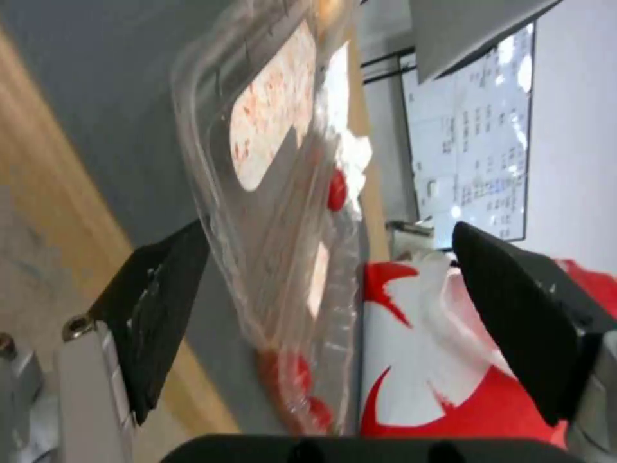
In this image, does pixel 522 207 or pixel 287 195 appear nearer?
pixel 287 195

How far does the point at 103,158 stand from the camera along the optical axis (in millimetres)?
104

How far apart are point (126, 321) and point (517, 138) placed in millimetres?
3212

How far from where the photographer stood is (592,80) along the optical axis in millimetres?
2254

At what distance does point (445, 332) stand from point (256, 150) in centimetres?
28.4

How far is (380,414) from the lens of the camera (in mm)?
360

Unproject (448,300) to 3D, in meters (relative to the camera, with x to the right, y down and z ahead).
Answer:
(0.156, 0.056, 0.347)

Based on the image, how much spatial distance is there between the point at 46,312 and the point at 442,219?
11.657 ft

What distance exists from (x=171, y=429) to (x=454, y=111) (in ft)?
10.017

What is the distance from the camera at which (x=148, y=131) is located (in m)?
0.121

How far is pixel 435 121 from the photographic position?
111.51 inches

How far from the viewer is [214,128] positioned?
15.6 centimetres

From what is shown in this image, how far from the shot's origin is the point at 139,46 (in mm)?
121

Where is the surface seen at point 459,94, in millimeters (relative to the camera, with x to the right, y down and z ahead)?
(1283, -885, 2636)

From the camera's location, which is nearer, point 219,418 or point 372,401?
point 219,418

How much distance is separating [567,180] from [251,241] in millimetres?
3298

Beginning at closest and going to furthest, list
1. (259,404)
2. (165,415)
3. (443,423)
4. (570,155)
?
(165,415)
(259,404)
(443,423)
(570,155)

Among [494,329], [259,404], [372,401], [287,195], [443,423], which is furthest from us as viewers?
[372,401]

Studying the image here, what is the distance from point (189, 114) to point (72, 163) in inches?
2.18

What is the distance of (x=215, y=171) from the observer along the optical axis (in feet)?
0.506

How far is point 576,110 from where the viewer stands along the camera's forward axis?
236.6 centimetres

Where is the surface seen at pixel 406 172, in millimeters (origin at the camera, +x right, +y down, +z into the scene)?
(1056, -489, 3346)

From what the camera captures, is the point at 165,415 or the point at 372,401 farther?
the point at 372,401
